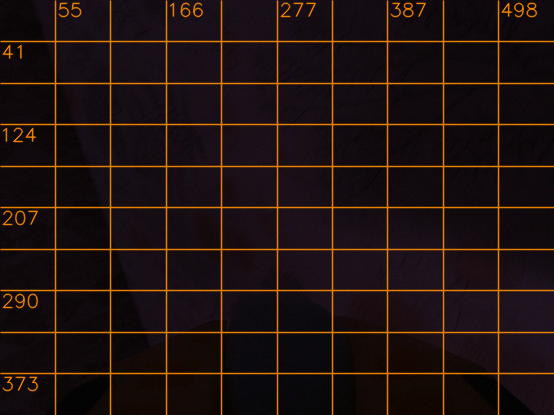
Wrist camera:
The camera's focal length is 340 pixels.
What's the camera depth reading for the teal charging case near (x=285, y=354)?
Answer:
71 millimetres
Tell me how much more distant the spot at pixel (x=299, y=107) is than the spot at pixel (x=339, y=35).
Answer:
25 millimetres
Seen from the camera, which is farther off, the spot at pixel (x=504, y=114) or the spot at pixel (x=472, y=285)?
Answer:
the spot at pixel (x=472, y=285)
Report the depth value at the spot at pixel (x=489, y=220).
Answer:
94 millimetres
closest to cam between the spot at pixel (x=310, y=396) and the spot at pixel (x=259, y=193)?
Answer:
the spot at pixel (x=310, y=396)
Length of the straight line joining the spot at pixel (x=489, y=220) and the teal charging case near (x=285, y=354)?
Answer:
68 millimetres
